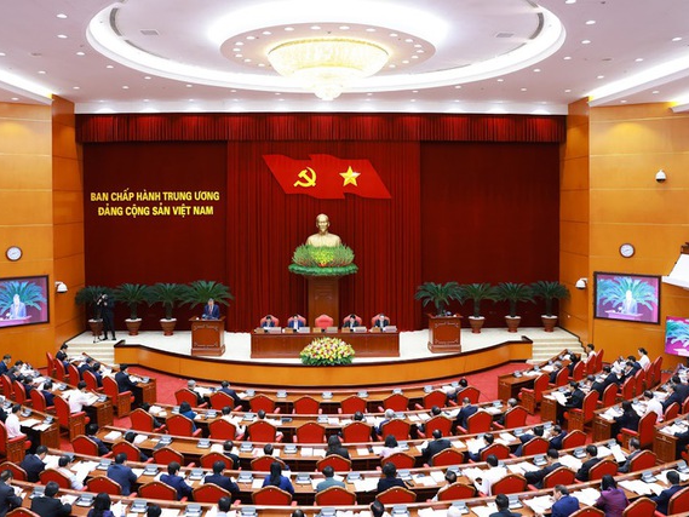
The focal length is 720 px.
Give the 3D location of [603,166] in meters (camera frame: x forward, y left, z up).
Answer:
(16.75, -6.06, 2.15)

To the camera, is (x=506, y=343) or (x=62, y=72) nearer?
(x=62, y=72)

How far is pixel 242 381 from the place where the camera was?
49.0 feet

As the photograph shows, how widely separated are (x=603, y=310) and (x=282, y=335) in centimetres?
757

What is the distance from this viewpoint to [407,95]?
17.2m

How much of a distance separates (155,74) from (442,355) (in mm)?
8465

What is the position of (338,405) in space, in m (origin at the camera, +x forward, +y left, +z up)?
(12.41, 0.10, -2.54)

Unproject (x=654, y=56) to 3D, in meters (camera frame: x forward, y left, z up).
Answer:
(13.25, -5.73, 3.74)

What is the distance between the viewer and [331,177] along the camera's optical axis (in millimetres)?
18718

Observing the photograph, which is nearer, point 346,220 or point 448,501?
point 448,501

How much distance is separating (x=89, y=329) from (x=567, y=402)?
40.9ft

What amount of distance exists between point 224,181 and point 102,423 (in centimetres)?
842

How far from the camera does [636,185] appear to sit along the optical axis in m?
16.4

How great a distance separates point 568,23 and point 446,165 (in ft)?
27.6

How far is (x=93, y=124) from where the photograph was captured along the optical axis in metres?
17.9

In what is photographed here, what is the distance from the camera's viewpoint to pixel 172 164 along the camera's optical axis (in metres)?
18.8

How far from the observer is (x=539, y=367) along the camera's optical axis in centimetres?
1440

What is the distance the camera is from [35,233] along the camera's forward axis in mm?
16357

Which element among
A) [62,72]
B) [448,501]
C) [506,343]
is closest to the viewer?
[448,501]

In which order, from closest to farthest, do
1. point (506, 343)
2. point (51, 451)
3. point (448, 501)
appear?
point (448, 501)
point (51, 451)
point (506, 343)

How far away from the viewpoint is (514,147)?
755 inches

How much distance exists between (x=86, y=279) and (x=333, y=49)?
34.0 ft

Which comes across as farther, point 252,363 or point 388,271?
point 388,271
